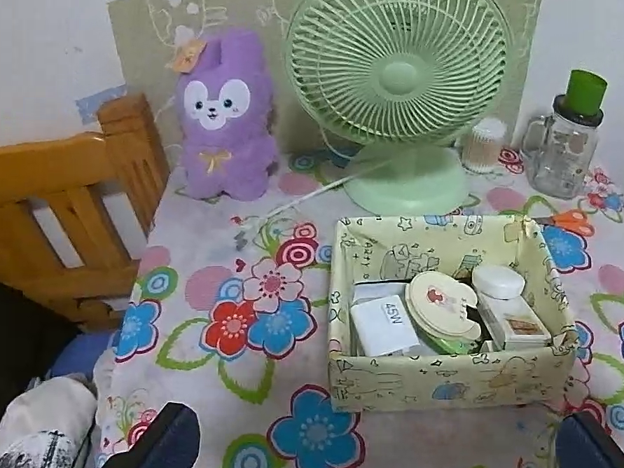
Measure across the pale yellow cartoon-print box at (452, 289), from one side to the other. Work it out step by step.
Physical span: about 17.6 cm
Edges: (452, 216), (452, 407)
Apparent span = 407 - 216 = 191 px
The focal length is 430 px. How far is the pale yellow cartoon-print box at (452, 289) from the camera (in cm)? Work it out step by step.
Depth = focal length * physical span / apparent span = 430 * 17.6 / 191 = 39.6 cm
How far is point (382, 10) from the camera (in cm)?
30.6
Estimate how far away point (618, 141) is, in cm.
69.3
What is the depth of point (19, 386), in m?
0.57
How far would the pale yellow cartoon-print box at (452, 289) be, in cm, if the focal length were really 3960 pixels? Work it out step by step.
Depth = focal length * physical span / apparent span = 3960 * 17.6 / 191 = 364.9 cm
